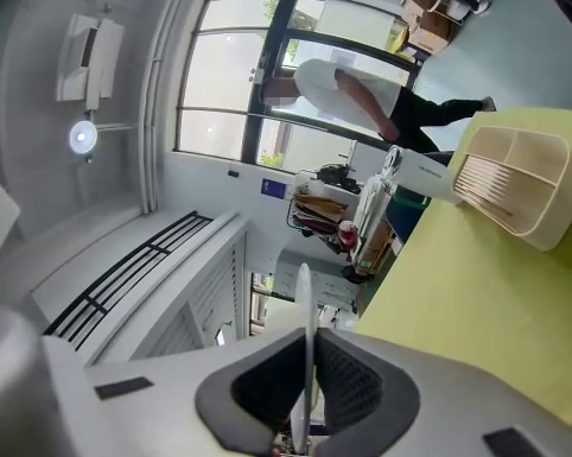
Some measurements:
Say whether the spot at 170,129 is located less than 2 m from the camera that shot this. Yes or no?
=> no
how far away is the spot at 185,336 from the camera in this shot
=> 2.518 m
